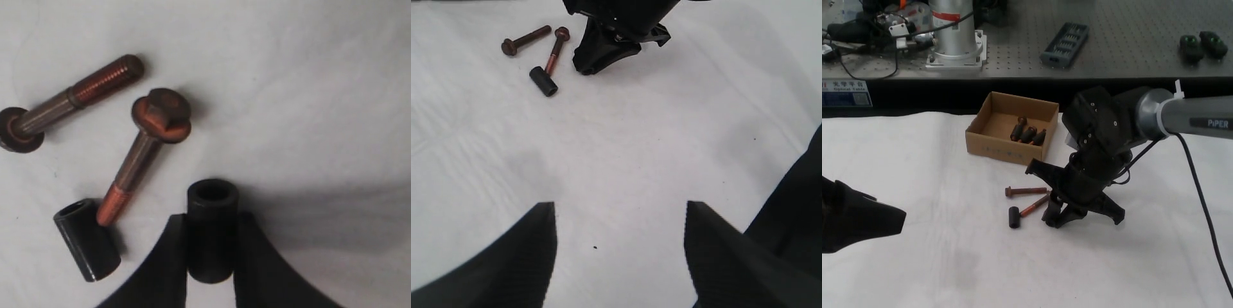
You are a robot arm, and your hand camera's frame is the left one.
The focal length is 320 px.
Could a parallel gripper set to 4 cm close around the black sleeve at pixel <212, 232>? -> yes
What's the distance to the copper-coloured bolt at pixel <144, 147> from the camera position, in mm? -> 101 mm
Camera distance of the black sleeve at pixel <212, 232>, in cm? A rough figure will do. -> 10 cm
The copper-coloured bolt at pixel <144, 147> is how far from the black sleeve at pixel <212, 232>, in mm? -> 34 mm
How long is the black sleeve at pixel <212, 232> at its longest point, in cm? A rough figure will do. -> 3 cm
